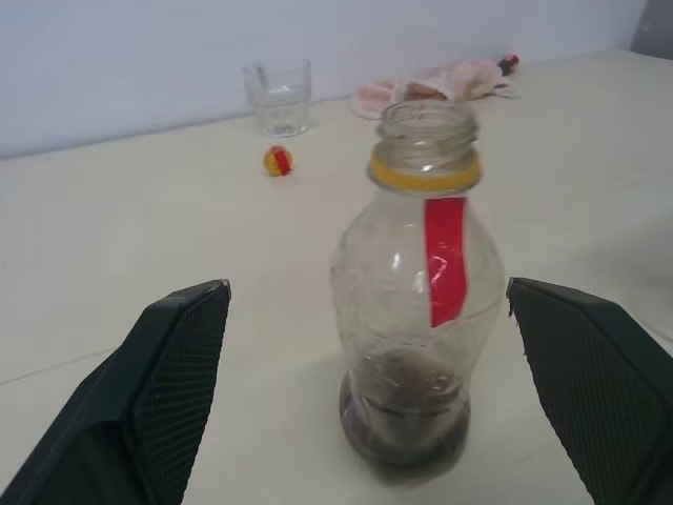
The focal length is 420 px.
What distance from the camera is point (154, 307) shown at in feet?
0.253

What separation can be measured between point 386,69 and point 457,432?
1.871 ft

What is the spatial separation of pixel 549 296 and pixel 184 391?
0.073 m

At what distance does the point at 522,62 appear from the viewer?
0.711 meters

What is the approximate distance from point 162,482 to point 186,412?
0.45 inches

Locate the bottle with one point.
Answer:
(420, 317)

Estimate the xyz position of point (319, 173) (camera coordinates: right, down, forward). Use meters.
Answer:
(-0.015, -0.084, 0.422)

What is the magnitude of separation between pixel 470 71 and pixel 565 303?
1.877 feet

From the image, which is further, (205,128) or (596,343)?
(205,128)

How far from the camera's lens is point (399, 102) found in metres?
0.536

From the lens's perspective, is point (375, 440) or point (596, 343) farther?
point (375, 440)

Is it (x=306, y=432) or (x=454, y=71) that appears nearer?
(x=306, y=432)

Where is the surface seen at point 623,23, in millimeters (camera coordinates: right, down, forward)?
(550, -443, 779)

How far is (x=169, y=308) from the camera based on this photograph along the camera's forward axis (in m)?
0.076

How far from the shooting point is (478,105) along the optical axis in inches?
21.78

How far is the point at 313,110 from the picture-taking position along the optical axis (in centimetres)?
56.4

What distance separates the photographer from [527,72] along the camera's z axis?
2.187ft

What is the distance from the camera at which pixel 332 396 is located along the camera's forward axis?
21.6cm
